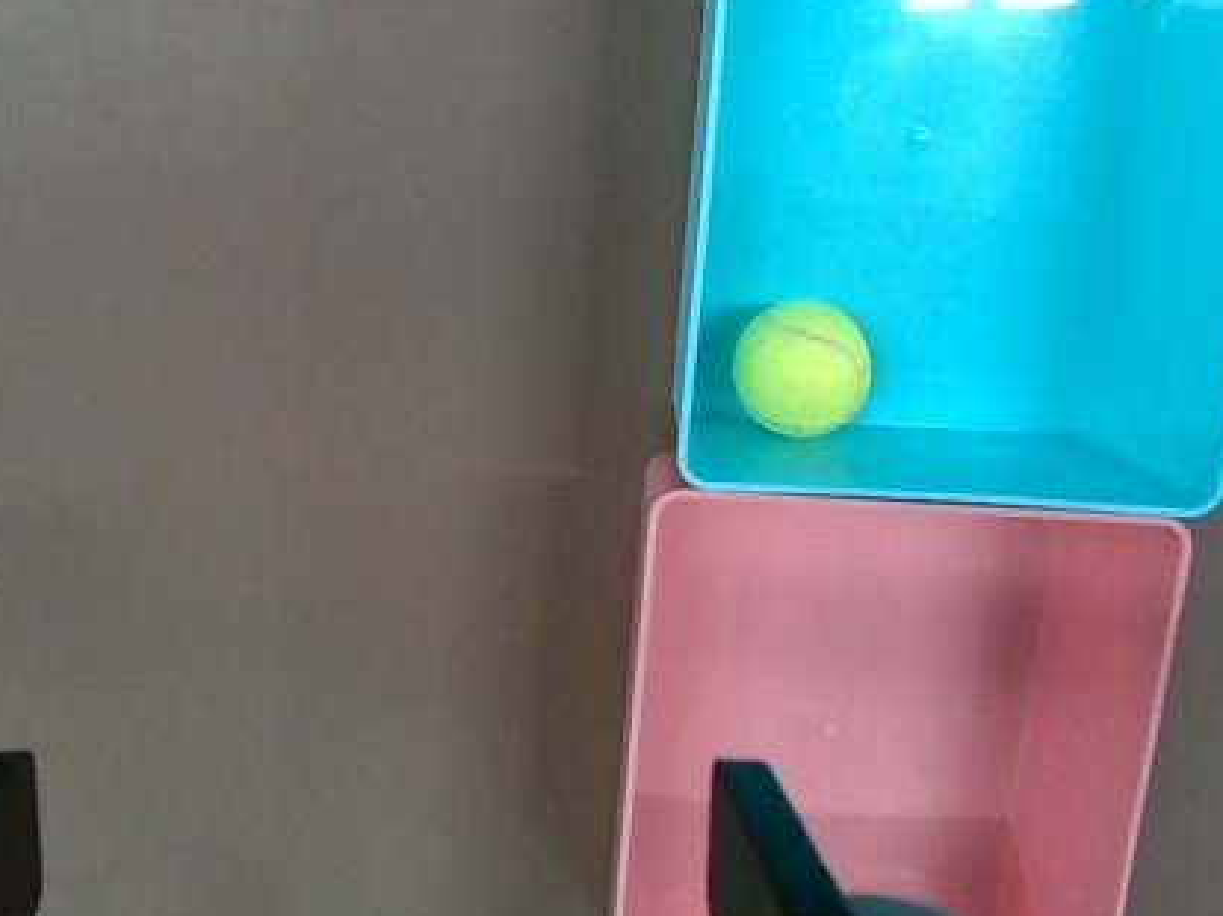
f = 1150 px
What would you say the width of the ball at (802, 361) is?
2.5 inches

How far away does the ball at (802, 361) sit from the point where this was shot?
21.2 inches

